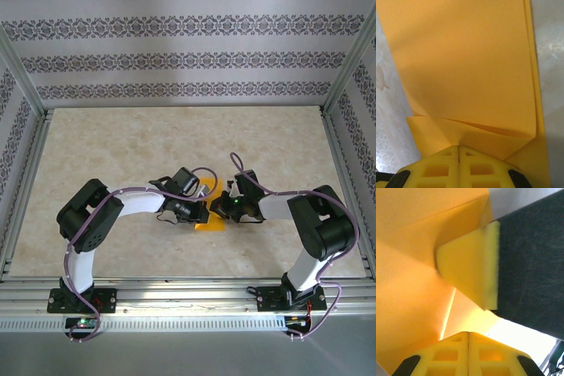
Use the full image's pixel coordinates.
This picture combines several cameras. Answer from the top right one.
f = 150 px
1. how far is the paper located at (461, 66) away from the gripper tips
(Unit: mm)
Around 53 millimetres, I'd say.
